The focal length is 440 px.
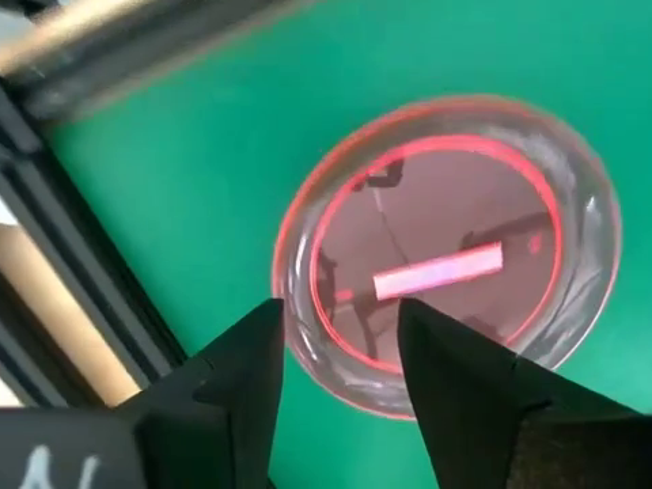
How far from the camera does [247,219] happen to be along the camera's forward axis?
0.221 metres

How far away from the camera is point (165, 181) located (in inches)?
8.37

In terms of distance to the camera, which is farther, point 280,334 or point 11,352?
point 11,352

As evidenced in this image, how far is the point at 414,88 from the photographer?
20.6 cm

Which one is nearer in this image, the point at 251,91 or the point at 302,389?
the point at 251,91

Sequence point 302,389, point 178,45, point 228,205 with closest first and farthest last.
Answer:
point 178,45 < point 228,205 < point 302,389

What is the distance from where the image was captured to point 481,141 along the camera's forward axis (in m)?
0.215

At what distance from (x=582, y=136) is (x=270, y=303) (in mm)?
189

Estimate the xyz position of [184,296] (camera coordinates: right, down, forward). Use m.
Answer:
(-0.076, 0.028, 0.232)

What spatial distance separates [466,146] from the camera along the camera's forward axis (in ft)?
0.705

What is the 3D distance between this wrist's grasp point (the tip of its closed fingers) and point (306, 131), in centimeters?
12.5

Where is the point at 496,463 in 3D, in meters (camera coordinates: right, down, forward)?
(0.026, 0.033, 0.067)

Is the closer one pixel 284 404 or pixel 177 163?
pixel 177 163

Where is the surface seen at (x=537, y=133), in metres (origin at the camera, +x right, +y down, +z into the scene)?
(0.101, -0.053, 0.215)

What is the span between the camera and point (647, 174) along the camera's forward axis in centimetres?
22.4

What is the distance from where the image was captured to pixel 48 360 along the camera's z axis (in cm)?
23.2

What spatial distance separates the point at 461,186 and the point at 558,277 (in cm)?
7.5

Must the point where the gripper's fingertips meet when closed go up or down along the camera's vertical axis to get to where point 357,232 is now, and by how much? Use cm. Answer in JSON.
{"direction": "up", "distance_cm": 2.6}

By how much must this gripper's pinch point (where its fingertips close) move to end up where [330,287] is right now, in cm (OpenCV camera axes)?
(-0.2, 0.3, 12.5)

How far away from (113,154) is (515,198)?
199 mm

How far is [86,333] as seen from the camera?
0.233m

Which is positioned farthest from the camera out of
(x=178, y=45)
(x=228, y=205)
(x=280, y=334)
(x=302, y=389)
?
(x=302, y=389)

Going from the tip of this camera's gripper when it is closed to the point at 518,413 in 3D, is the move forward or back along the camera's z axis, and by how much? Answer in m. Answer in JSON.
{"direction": "back", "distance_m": 0.049}

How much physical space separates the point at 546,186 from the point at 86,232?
0.752ft

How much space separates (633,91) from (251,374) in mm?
229

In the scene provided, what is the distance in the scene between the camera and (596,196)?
0.226 meters

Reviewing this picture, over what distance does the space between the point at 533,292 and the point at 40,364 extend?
26.9 cm
